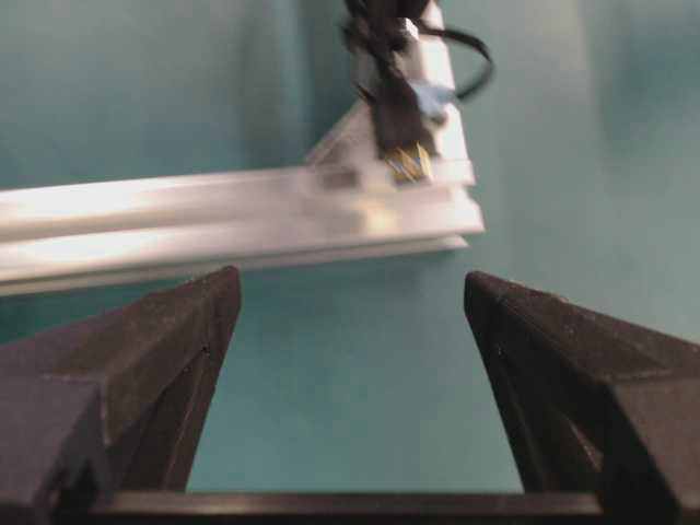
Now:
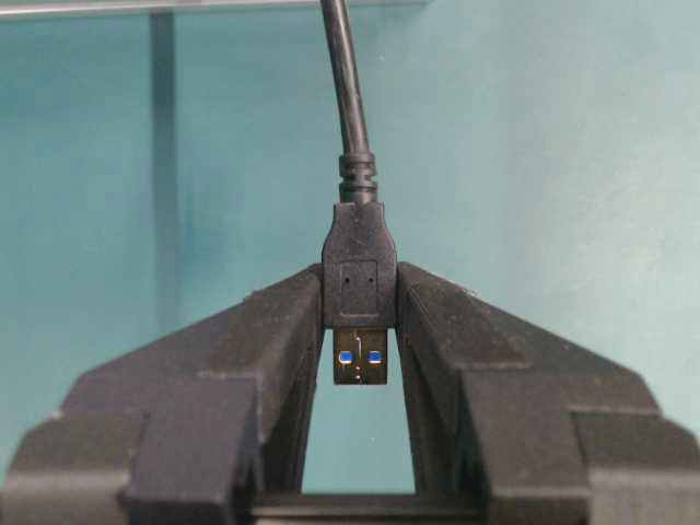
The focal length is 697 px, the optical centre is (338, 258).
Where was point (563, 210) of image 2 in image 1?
hidden
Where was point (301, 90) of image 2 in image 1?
[364, 321]
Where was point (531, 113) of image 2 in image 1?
hidden
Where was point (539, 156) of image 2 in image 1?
hidden
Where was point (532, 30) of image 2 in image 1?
[538, 264]
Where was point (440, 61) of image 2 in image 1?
hidden
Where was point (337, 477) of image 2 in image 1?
out of view
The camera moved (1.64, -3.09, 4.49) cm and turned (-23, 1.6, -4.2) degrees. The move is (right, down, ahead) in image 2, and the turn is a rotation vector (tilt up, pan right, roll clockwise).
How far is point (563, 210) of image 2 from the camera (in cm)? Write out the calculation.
In image 1: hidden, so can't triangulate
Estimated depth ≈ 23.3 cm
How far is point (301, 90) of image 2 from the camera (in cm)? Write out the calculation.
In image 1: (364, 321)
Lens distortion: small
Corrected for the turn = (364, 321) rotated by (23, -1.6, 4.2) degrees = (351, 35)
Shift in y = 35 − 90 = -55 px
Pixels from centre = 35 − 258 = -223 px
Depth = (focal length × move down − pixels from centre × move ahead) / shift = (697 × (-3.09) − (-223) × 4.49) / (-55) = (-2153.73 − (-1001.27)) / (-55) = -1152.46 / (-55) = 21.0 cm
